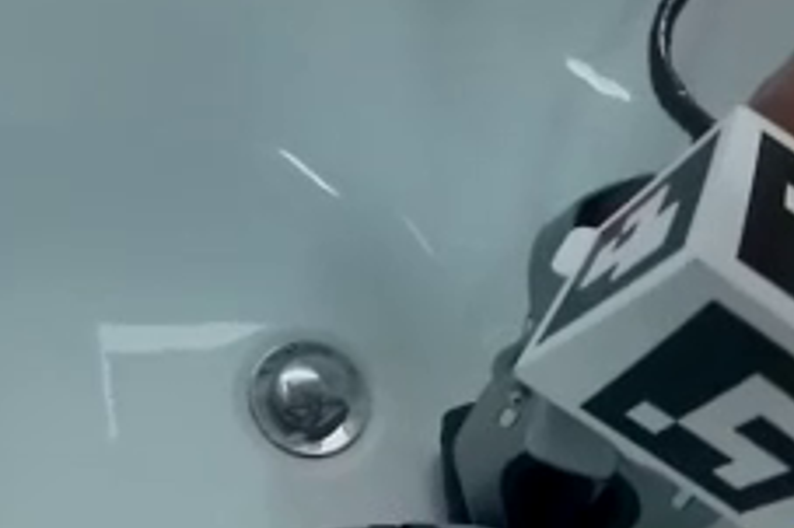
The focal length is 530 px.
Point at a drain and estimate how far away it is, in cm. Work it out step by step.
Location: (306, 403)
Endpoints: (246, 398), (365, 398)
Span in pixels = 365 - 246 = 119 px
Real span ≈ 6.6 cm
Distance from the camera = focal length · real span / span in pixels = 530 · 6.6 / 119 = 29.4 cm
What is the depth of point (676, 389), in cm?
9.8
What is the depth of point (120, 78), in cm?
28.2
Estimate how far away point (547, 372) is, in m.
0.119
